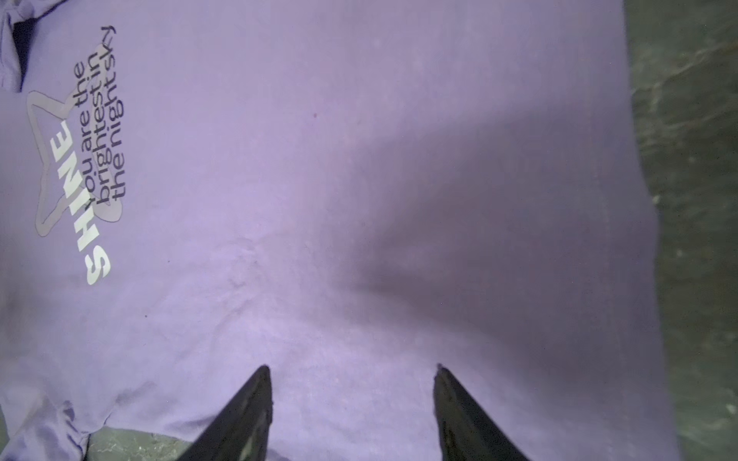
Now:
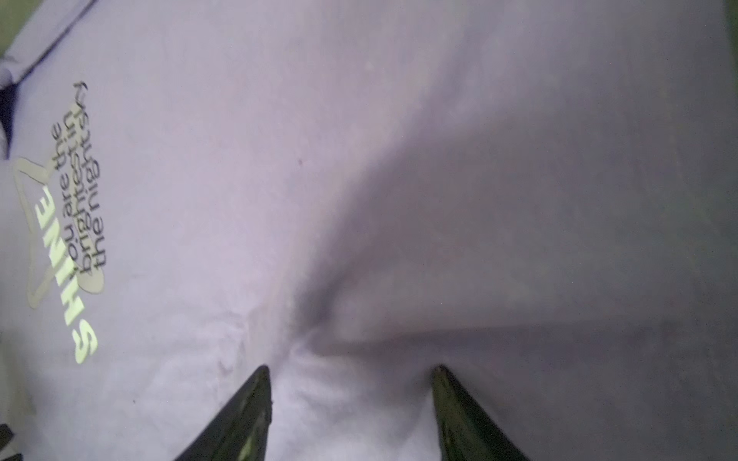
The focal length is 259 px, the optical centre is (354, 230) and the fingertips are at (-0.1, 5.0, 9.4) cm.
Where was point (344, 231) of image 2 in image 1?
[354, 176]
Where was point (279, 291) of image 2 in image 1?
[293, 221]
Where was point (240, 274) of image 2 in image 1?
[254, 206]
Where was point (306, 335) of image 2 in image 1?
[320, 258]
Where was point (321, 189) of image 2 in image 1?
[334, 140]
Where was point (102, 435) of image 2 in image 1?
[110, 348]
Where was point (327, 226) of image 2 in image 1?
[340, 169]
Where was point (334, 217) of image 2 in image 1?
[346, 163]
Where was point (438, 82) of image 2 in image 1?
[433, 68]
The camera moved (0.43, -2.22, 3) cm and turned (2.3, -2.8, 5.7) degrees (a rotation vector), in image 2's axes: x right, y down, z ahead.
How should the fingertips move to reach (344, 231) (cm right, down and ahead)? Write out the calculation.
Same point in image 1: (354, 176)
Lens distortion: small, but non-square pixels can throw off triangulation
Estimated depth ≈ 10.9 cm
Right of the camera = (x - centre x) · depth / focal length = (344 - 354) · 10.9 / 259 = -0.4 cm
Down from the camera = (y - centre y) · depth / focal length = (231 - 230) · 10.9 / 259 = 0.0 cm
Offset = (right, down, depth) - fingertips = (-0.4, 0.0, 10.9) - (-0.1, 5.0, 9.4) = (-0.3, -5.0, 1.5) cm
Between the fingers? no
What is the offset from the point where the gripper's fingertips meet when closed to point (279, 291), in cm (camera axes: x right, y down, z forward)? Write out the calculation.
Same point in image 1: (293, 221)
Lens distortion: small, but non-square pixels can throw off triangulation
Estimated depth ≈ 12.3 cm
Right of the camera ≈ -3.6 cm
Down from the camera ≈ 2.7 cm
Offset = (right, down, depth) - fingertips = (-3.6, 2.7, 12.3) - (-0.1, 5.0, 9.4) = (-3.5, -2.3, 2.9) cm
Between the fingers? no
